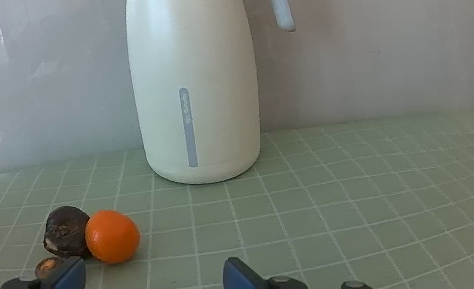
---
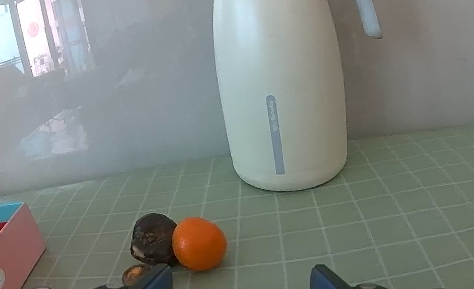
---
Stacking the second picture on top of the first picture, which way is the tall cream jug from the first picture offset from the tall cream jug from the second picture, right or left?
left
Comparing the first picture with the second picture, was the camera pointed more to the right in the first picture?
yes
